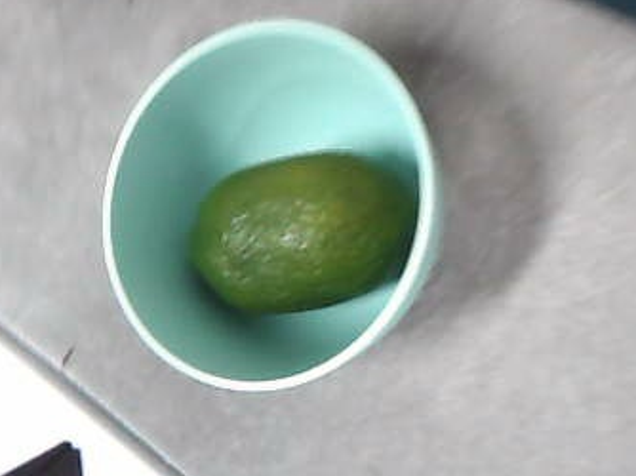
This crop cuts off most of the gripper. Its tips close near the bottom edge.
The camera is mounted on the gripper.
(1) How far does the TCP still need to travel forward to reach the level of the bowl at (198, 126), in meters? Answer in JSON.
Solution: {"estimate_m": 0.213}
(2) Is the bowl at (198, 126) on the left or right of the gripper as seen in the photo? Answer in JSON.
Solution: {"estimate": "left"}
